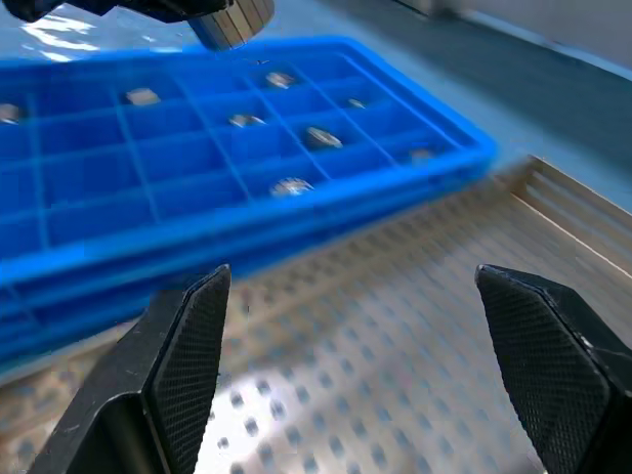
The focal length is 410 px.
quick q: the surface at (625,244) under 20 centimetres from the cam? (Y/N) N
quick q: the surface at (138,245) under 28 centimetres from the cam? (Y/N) Y
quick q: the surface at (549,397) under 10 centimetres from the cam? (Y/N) Y
